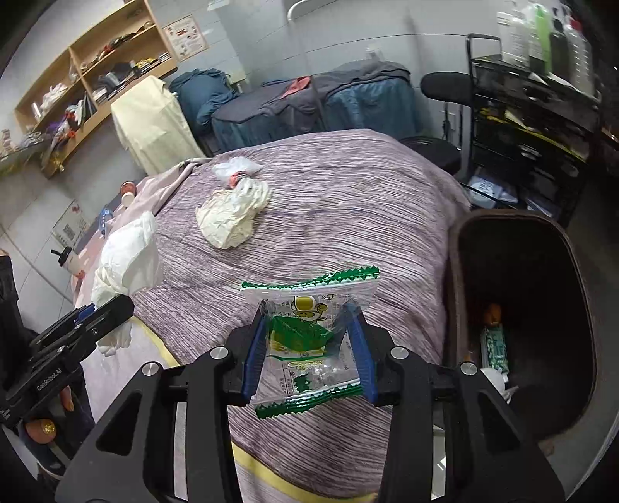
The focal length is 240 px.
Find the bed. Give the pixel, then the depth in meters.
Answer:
(348, 217), 0.240 meters

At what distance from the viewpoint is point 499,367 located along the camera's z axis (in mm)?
303

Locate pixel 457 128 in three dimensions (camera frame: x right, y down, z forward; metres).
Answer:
(0.629, -0.523, 0.786)

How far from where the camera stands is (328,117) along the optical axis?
29.19 inches

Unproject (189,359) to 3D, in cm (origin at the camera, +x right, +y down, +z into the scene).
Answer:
(-12.6, 11.3, 20.4)

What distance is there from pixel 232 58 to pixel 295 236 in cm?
302.2

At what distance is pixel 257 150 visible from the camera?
46.9 centimetres

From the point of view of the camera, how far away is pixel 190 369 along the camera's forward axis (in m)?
0.065

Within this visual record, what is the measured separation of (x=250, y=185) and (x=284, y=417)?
299 mm

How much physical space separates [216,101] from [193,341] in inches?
91.22

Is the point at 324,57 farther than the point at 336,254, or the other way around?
the point at 324,57

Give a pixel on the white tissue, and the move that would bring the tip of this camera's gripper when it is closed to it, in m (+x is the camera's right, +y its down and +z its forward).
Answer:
(127, 259), offset (-0.129, -0.030, 0.001)

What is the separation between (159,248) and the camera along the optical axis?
1.305ft

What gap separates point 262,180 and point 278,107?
56.7 centimetres

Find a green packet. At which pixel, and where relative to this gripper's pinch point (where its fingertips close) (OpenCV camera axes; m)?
[494,344], offset (0.362, 0.151, 0.211)

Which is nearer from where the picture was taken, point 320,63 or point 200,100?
point 320,63

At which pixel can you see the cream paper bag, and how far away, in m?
[228, 221], 0.319 m

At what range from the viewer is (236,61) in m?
2.079

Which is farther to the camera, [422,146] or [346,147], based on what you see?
[422,146]

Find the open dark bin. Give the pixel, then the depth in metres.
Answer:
(460,271), 0.220 metres

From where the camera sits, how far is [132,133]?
1.096 meters

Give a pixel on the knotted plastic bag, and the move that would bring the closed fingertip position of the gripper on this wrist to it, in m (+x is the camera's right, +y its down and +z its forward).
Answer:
[234, 168], offset (-0.134, -0.177, 0.251)

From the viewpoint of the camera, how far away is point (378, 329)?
0.094m
